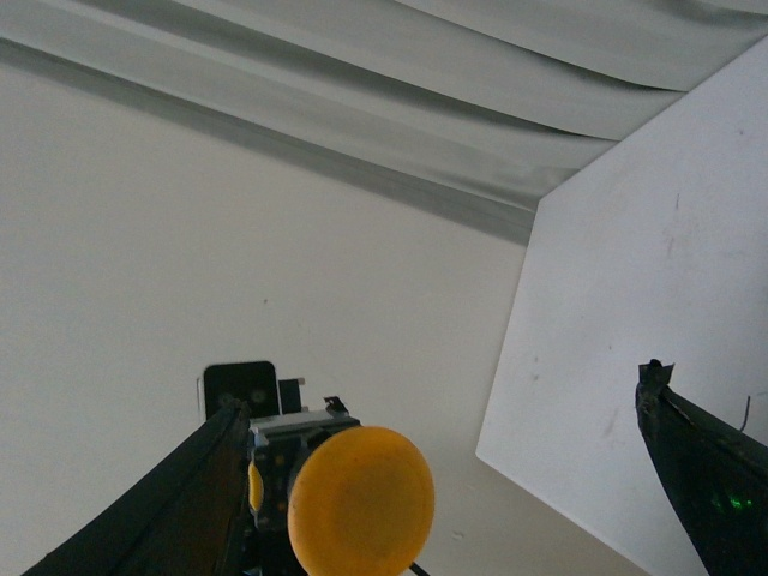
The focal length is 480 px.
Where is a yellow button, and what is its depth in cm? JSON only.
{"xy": [361, 507], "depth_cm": 11.0}
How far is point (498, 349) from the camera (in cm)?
85.7
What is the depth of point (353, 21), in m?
0.500
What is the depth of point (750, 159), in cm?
41.5
